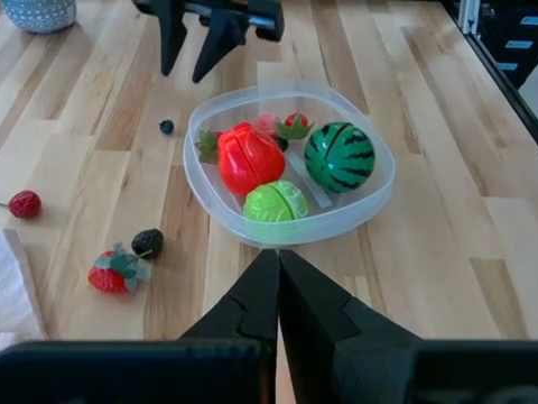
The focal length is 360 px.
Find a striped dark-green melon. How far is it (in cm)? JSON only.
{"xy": [339, 149], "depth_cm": 30.2}
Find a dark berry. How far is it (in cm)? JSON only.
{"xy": [147, 241], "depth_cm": 29.4}
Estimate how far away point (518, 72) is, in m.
0.735
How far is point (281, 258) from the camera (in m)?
0.098
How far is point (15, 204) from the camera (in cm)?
31.2
